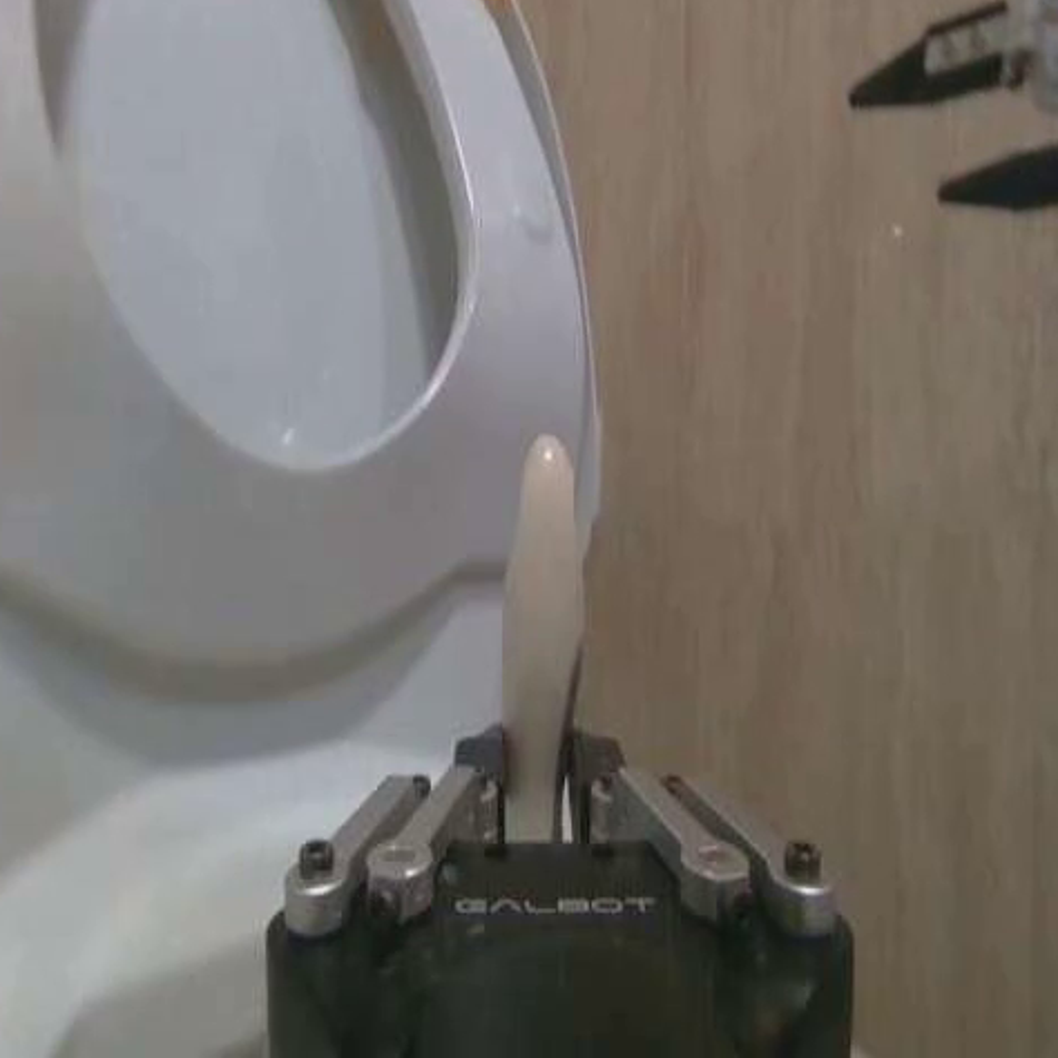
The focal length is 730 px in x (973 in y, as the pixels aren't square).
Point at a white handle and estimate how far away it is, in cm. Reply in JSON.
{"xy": [547, 568], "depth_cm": 20.1}
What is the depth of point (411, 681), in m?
0.37
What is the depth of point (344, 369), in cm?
40.7
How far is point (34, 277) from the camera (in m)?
0.25
